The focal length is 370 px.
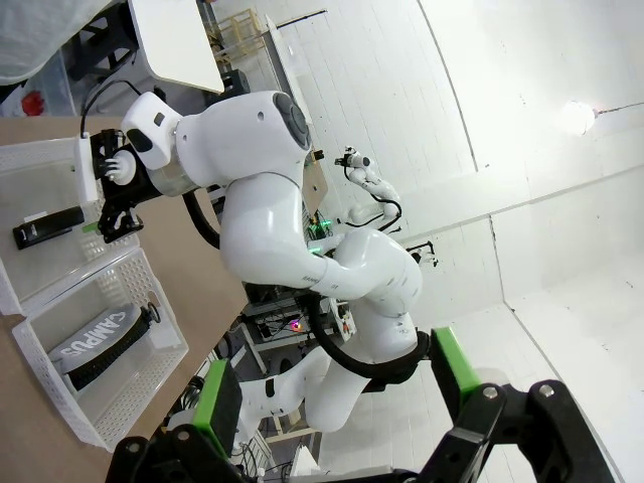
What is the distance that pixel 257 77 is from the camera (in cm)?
375.4

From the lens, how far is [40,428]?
0.34 metres

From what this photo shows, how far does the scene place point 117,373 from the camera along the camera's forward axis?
524 millimetres

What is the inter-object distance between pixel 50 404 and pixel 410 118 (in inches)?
155.41

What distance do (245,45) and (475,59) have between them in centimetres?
251.5

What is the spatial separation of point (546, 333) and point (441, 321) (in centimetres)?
139.8

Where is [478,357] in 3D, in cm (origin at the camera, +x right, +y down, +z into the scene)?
(171.5, 122.2, 369.9)

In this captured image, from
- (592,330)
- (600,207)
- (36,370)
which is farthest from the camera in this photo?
(600,207)

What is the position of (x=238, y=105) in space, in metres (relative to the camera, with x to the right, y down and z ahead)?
(-0.087, -0.146, 0.350)

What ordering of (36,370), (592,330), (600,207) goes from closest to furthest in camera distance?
(36,370), (592,330), (600,207)

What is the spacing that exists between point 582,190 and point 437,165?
1895mm

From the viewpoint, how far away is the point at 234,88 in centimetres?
325.6

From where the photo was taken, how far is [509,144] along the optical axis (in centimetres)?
363.1

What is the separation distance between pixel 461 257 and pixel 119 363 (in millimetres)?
4130

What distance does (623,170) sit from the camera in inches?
134.04

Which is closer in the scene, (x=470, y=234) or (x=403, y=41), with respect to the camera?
(x=403, y=41)

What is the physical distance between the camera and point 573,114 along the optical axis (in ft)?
7.54

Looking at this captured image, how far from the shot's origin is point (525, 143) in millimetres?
3582

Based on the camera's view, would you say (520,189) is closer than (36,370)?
No

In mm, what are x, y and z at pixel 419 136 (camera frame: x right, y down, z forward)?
(1037, -1213, 3780)

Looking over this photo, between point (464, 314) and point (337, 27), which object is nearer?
point (337, 27)

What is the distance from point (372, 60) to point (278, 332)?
114.91 inches

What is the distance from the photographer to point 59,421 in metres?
0.38
